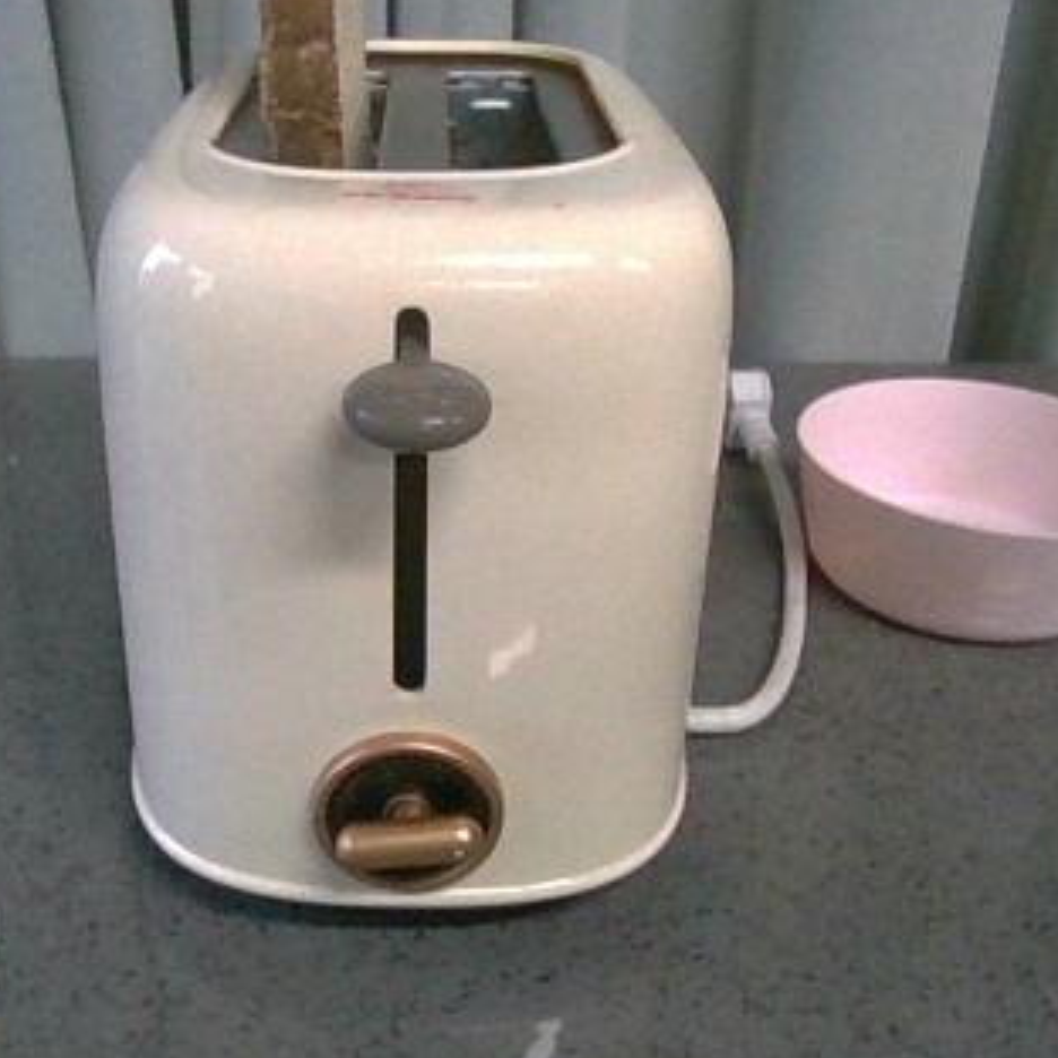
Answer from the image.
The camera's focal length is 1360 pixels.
Determine whether the toaster is narrower than 0.2 m. (Y/N)
Answer: Y
